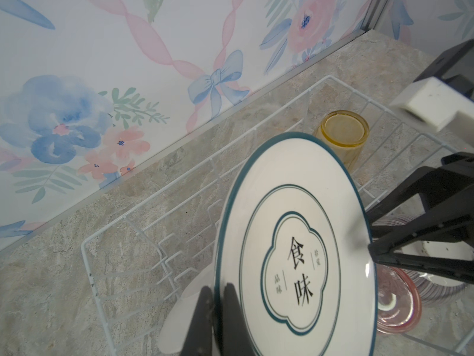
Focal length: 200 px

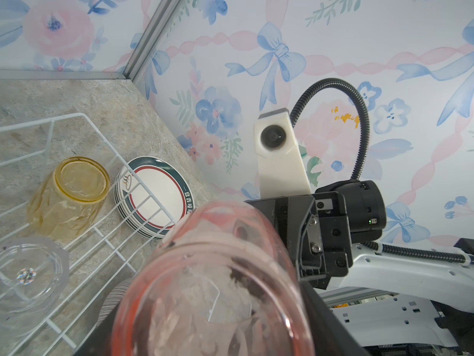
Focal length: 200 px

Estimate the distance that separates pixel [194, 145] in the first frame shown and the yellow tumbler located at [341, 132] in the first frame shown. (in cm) 28.3
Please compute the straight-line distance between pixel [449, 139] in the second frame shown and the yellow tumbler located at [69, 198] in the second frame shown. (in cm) 74.1
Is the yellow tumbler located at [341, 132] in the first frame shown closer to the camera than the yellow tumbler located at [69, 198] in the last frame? No
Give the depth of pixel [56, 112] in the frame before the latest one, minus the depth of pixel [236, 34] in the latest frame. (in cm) -25.7
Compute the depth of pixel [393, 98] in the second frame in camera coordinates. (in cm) 50.9
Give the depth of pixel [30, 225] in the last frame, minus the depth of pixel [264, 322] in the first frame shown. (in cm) 12.8
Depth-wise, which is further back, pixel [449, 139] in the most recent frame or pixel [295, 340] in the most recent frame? pixel [449, 139] in the most recent frame
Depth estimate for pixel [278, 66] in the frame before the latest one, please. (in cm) 53.3
